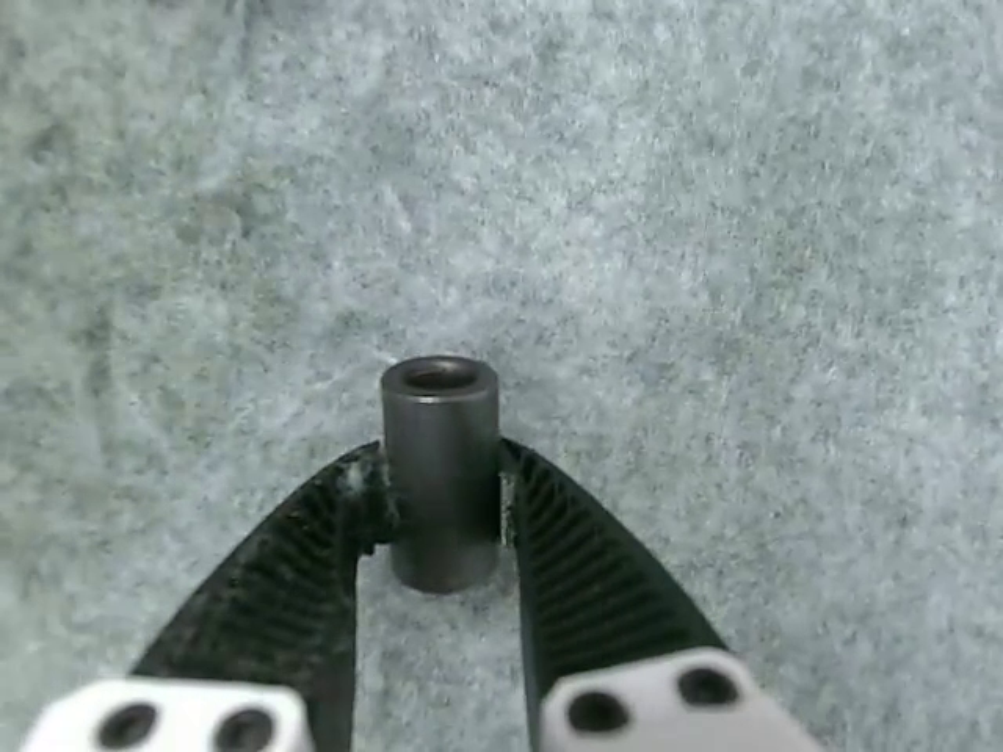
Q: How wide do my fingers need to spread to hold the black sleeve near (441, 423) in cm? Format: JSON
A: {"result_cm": 1.7}
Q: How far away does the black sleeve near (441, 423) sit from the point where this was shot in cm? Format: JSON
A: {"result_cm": 10.7}
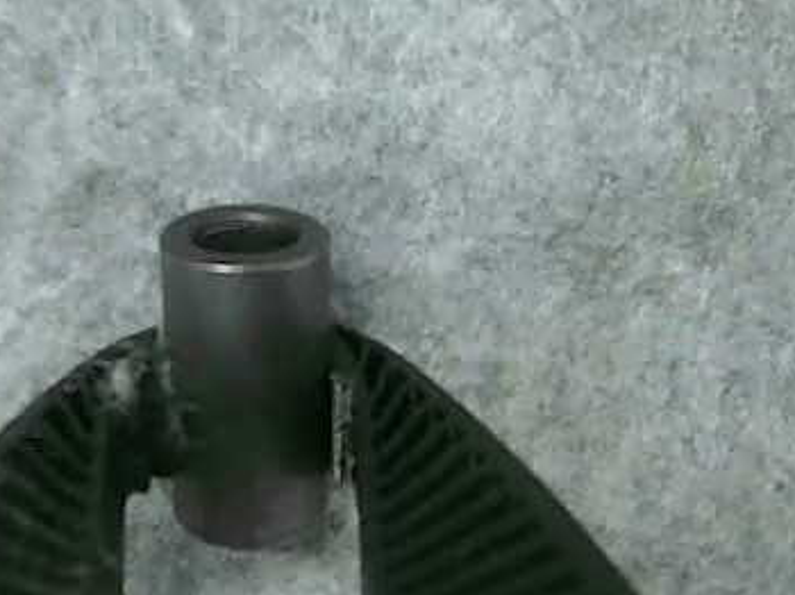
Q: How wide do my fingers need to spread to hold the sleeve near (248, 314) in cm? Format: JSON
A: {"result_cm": 1.7}
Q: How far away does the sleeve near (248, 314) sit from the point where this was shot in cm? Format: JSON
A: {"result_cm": 10.6}
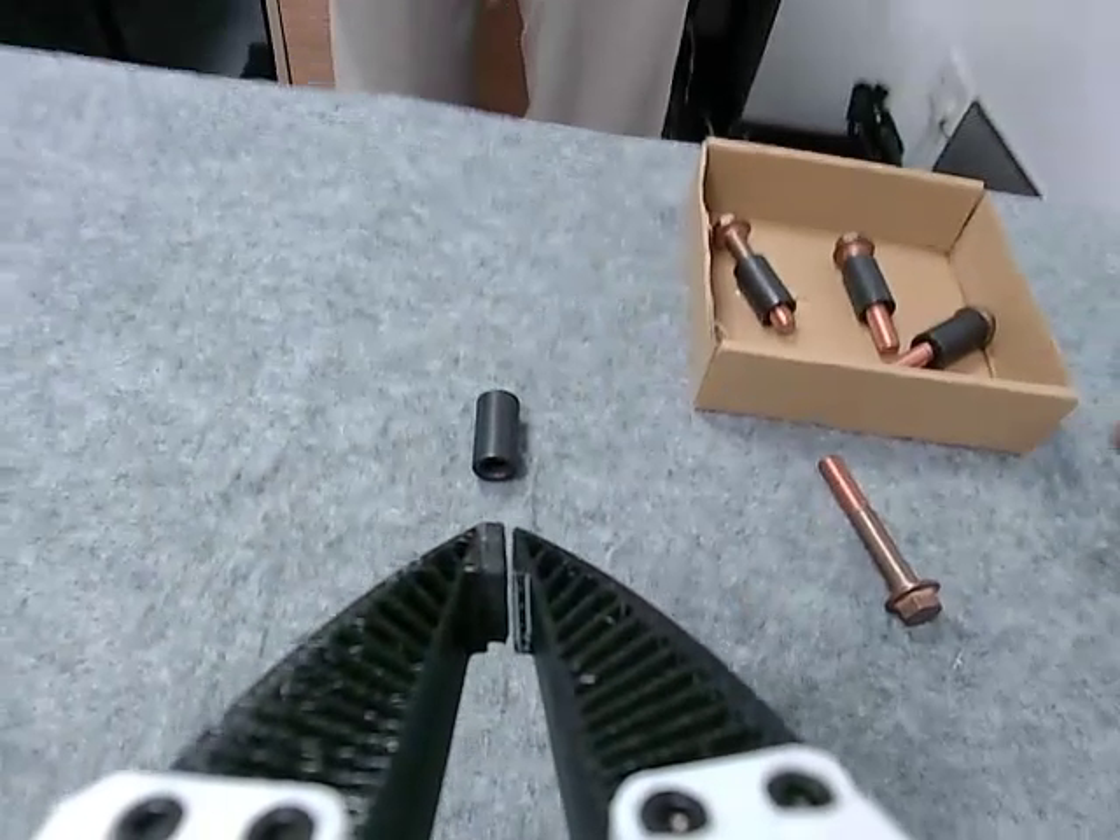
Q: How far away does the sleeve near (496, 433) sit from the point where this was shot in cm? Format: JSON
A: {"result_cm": 31.4}
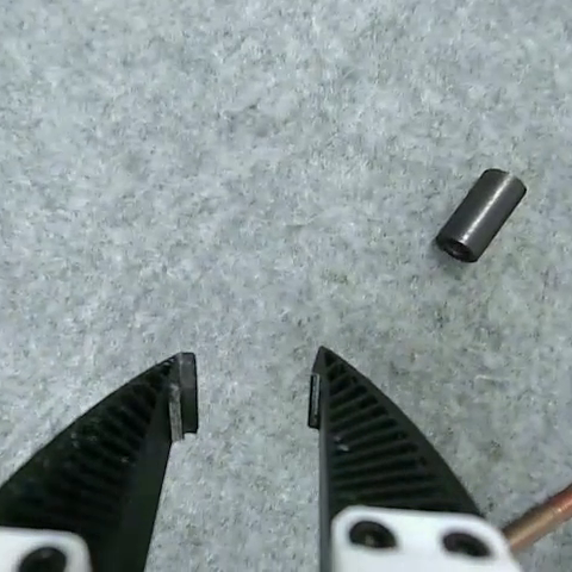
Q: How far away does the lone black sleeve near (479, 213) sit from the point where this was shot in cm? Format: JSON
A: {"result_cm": 18.8}
